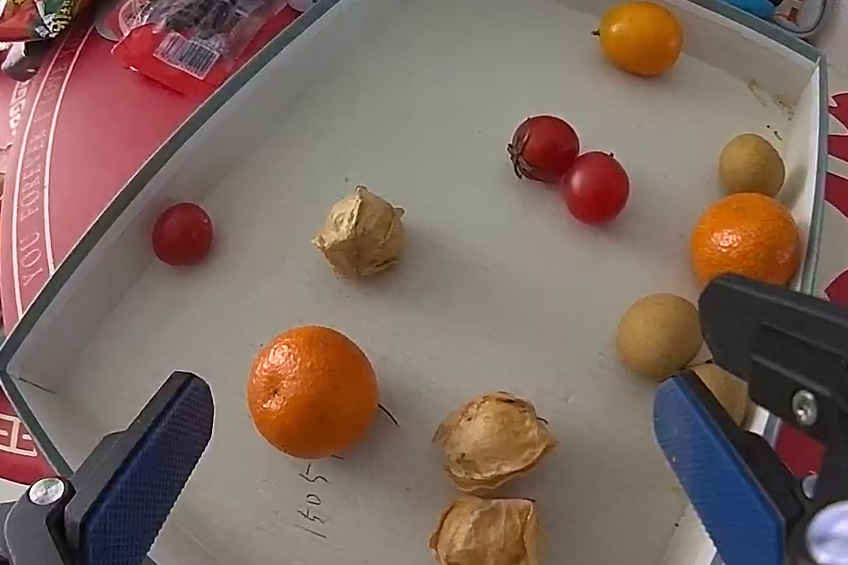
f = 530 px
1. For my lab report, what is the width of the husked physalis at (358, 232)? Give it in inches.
approx. 1.0 inches
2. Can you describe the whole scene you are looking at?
Your open gripper, with blue pads on its fingers, is over a shallow white box holding small fruits, including orange citrus, red cherry tomatoes, round tan fruits and papery-husked physalis. The box sits on a red surface with pale lettering, and some plastic packaging lies outside it at the top left.
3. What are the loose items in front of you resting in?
A shallow white box or tray.
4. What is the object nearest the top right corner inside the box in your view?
It is a small, oval, yellow-orange fruit that looks like a kumquat.
